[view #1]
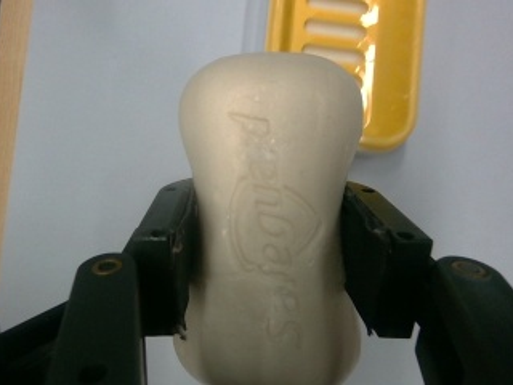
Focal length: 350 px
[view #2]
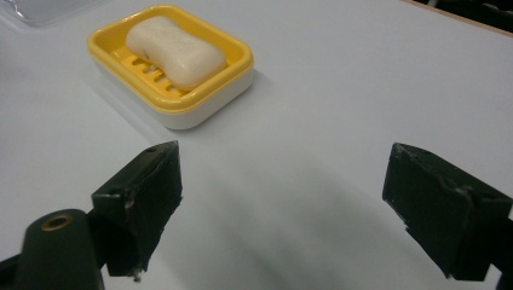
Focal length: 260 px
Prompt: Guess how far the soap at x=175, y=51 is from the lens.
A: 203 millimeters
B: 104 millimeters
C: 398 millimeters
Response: A

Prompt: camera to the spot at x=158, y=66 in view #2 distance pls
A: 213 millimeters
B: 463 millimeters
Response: A

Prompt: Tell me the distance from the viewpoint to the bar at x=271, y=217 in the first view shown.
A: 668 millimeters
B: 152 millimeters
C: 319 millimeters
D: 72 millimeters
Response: D

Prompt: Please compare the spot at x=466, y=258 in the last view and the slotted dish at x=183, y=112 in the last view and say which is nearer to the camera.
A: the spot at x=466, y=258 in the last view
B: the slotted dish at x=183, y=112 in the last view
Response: A

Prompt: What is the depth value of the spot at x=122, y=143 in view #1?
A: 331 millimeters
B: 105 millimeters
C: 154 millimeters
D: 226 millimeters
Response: D

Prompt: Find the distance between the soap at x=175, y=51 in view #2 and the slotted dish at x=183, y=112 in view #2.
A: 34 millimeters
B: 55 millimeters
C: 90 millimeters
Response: B

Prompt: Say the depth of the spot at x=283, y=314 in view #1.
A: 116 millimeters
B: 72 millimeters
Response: B

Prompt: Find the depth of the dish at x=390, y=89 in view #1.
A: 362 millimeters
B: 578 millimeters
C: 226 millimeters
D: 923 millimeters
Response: C

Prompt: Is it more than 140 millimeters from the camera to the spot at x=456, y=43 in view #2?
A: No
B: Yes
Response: B

